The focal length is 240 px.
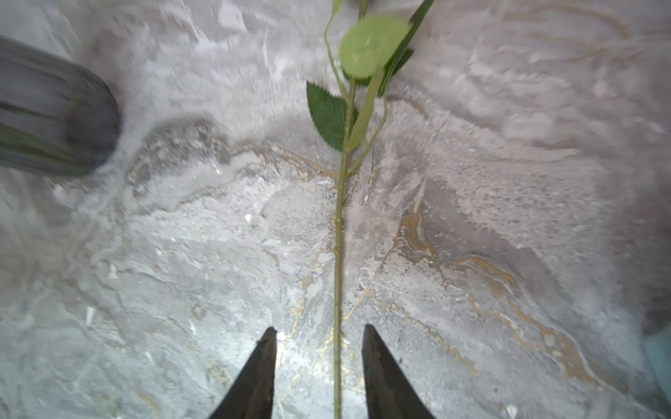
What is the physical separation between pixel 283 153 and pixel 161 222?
0.130m

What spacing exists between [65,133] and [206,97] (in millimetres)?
128

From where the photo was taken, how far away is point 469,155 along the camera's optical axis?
0.472 feet

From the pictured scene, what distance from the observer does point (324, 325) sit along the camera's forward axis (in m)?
0.164

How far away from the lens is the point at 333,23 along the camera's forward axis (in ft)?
0.574

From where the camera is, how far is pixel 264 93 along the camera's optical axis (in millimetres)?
189

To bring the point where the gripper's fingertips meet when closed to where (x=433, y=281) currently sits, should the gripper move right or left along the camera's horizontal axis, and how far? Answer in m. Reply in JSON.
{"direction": "right", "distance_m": 0.069}

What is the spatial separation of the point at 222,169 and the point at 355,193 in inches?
4.45

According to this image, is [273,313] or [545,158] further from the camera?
[273,313]

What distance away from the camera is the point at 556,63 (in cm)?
13.4

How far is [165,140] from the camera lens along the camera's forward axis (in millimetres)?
216

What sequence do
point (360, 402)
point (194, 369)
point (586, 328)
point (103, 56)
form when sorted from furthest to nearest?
point (103, 56)
point (194, 369)
point (360, 402)
point (586, 328)

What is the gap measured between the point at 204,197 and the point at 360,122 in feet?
0.461

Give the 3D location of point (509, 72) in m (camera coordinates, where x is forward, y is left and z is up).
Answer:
(0.140, -0.113, 0.075)

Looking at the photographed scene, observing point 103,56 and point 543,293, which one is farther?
point 103,56

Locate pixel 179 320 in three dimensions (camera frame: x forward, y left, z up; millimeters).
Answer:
(200, 121, -90)

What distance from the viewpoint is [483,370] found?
0.445 ft

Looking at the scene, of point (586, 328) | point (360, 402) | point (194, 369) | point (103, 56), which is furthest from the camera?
point (103, 56)

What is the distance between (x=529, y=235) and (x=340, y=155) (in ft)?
0.398

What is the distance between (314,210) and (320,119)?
0.201 feet

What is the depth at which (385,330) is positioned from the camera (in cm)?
15.2

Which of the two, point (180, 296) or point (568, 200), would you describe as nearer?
point (568, 200)

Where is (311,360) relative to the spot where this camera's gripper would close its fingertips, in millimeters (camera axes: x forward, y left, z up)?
(70, 8, -50)

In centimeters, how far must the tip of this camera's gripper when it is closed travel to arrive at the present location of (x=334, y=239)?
7.6

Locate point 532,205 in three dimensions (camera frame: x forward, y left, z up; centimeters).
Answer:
(13.4, -12.1, 0.0)

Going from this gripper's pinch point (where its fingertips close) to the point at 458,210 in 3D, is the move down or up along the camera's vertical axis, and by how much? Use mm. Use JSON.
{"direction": "up", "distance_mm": 48}

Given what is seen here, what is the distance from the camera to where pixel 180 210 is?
0.677 ft
